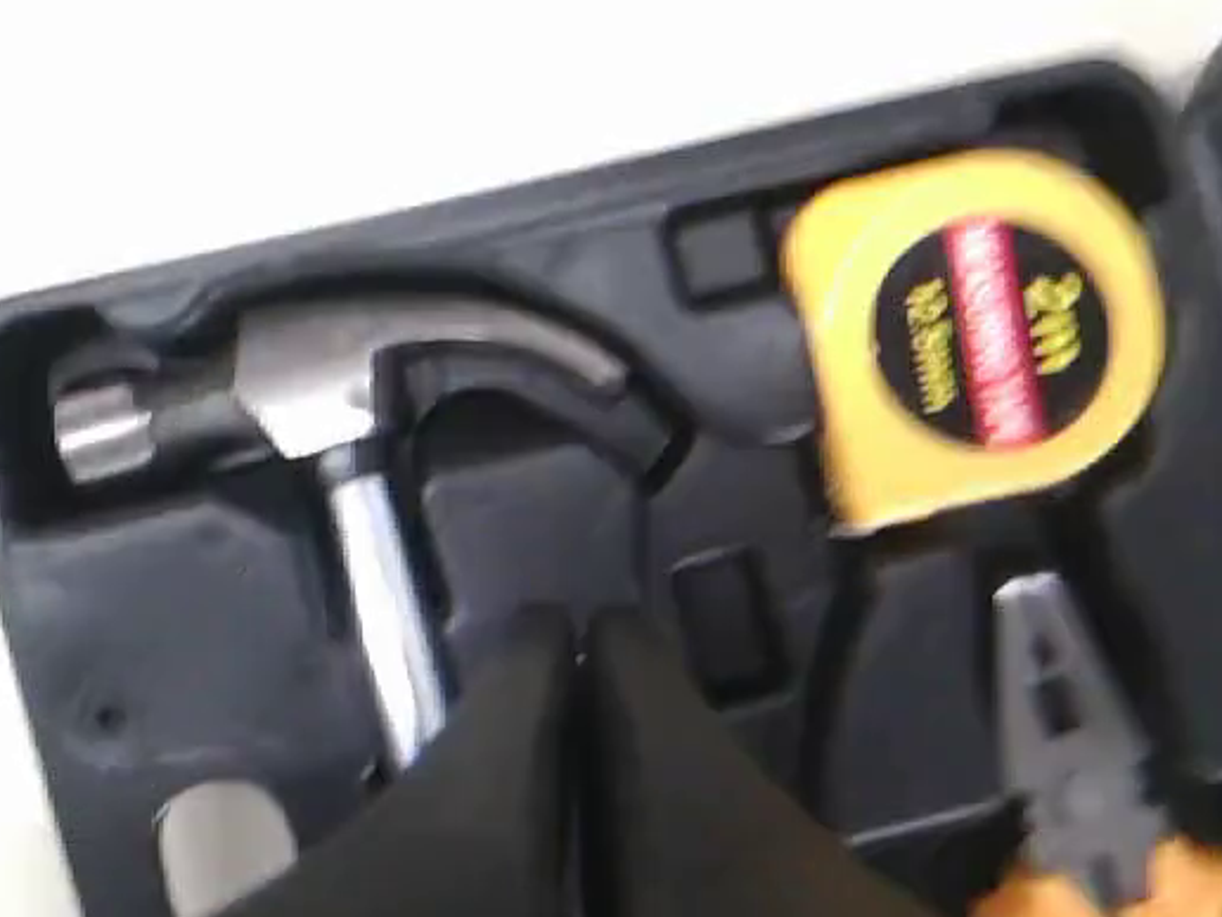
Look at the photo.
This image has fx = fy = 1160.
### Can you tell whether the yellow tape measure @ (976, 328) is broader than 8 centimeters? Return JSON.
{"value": false}

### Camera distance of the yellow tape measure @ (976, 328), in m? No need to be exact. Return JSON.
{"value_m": 0.19}

